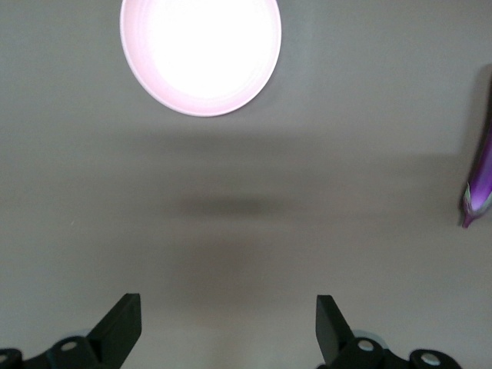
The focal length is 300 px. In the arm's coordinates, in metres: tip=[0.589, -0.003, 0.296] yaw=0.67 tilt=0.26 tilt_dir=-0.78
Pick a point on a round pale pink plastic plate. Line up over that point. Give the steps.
Round pale pink plastic plate: at (202, 55)
Spot straight below the gripper: (234, 161)
Error right in the picture ~ -0.036 m
Error up in the picture ~ 0.146 m
Picture right, in the arm's axes = (cos(yaw), sin(yaw)) = (cos(0.67), sin(0.67)) = (0.784, 0.621)
Picture up, in the arm's axes = (-sin(yaw), cos(yaw)) = (-0.621, 0.784)
Move = error right * picture right + error up * picture up = -0.036 * (0.784, 0.621) + 0.146 * (-0.621, 0.784) = (-0.119, 0.092) m
New position = tip + move = (0.589, -0.003) + (-0.119, 0.092) = (0.470, 0.089) m
Distance to move = sqrt((-0.119)**2 + 0.092**2) = 0.150 m
Lined up before moving (within 0.02 m)? 0.150 >= 0.02, so no
